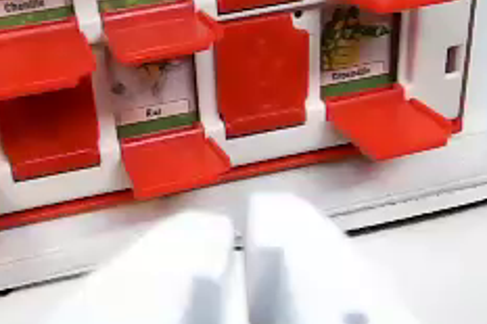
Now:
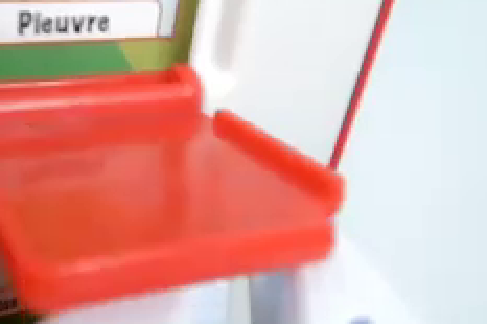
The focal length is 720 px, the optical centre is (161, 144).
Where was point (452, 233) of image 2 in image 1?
out of view
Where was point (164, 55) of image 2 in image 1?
out of view
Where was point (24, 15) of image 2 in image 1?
out of view
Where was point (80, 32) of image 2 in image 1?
out of view
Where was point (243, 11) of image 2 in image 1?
out of view
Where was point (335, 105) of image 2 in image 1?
out of view
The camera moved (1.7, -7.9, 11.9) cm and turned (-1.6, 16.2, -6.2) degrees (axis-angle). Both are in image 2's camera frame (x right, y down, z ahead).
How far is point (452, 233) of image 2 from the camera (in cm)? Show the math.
Same point in image 1: out of view, so can't triangulate
Estimated depth: about 14.3 cm
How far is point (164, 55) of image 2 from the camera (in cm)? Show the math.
Same point in image 1: out of view, so can't triangulate
Estimated depth: about 8.1 cm
